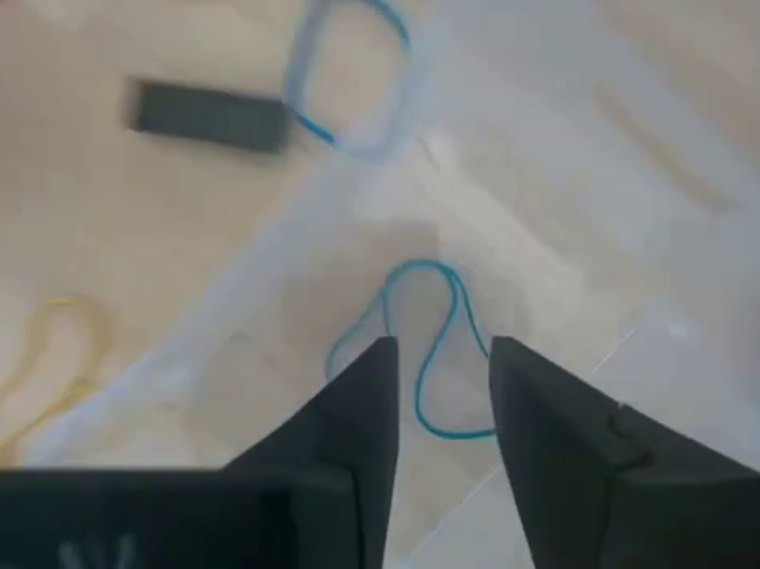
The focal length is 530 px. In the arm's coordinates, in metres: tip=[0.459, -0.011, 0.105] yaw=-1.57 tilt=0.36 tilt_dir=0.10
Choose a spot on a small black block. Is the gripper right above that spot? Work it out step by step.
Small black block: pixel (212, 118)
Where the gripper would land: (418, 322)
Error right in the image ≈ -0.083 m
Error up in the image ≈ 0.082 m
Image right, in the arm's axes = (cos(yaw), sin(yaw)) = (cos(-1.57), sin(-1.57)) = (0.001, -1.000)
Image up, in the arm's axes = (-sin(yaw), cos(yaw)) = (1.000, 0.001)
Move = error right × image right + error up × image up = -0.083 × (0.001, -1.000) + 0.082 × (1.000, 0.001) = (0.082, 0.083) m
Target = tip + move = (0.459, -0.011) + (0.082, 0.083) = (0.541, 0.072) m
Distance to move = √(0.082² + 0.083²) = 0.117 m
Lined up (within 0.02 m)? 0.117 ≥ 0.02, so no
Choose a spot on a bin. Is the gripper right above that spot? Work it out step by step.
Bin: pixel (644, 311)
Where the gripper would land: (418, 322)
Error right in the image ≈ 0.093 m
Error up in the image ≈ 0.004 m
Image right, in the arm's axes = (cos(yaw), sin(yaw)) = (cos(-1.57), sin(-1.57)) = (0.001, -1.000)
Image up, in the arm's axes = (-sin(yaw), cos(yaw)) = (1.000, 0.001)
Move = error right × image right + error up × image up = 0.093 × (0.001, -1.000) + 0.004 × (1.000, 0.001) = (0.004, -0.093) m
Target = tip + move = (0.459, -0.011) + (0.004, -0.093) = (0.463, -0.104) m
Distance to move = √(0.004² + (-0.093)²) = 0.093 m
Lined up (within 0.02 m)? 0.093 ≥ 0.02, so no
